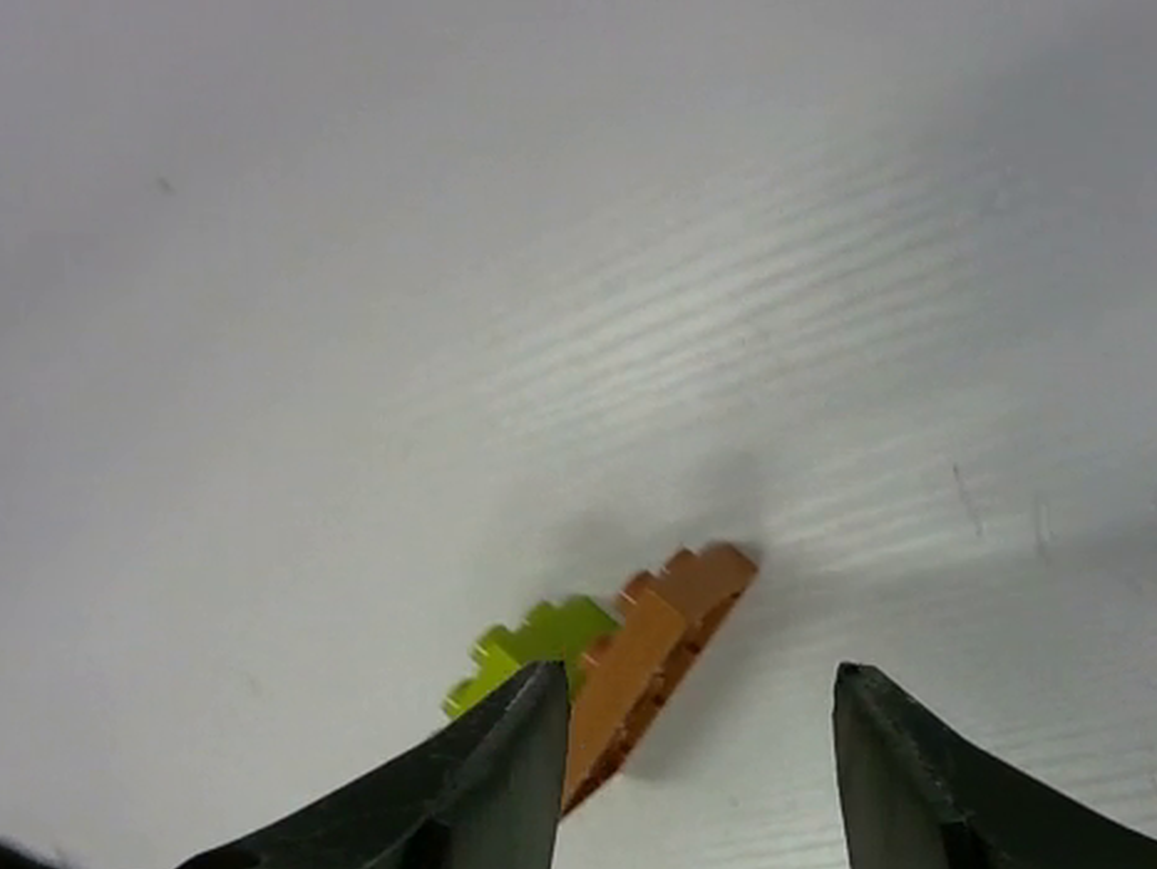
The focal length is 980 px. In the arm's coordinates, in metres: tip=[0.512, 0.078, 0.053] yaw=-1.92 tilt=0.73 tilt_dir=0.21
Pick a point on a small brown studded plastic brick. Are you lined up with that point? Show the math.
Small brown studded plastic brick: pixel (681, 607)
Where the gripper would land if it went straight down: (799, 602)
Error right in the image ≈ -0.012 m
Error up in the image ≈ 0.004 m
Image right, in the arm's axes = (cos(yaw), sin(yaw)) = (cos(-1.92), sin(-1.92)) = (-0.342, -0.940)
Image up, in the arm's axes = (-sin(yaw), cos(yaw)) = (0.940, -0.342)
Move = error right × image right + error up × image up = -0.012 × (-0.342, -0.940) + 0.004 × (0.940, -0.342) = (0.008, 0.010) m
Goal = tip + move = (0.512, 0.078) + (0.008, 0.010) = (0.520, 0.088) m
Distance to move = √(0.008² + 0.010²) = 0.013 m
Lined up (within 0.02 m)? 0.013 < 0.02, so yes
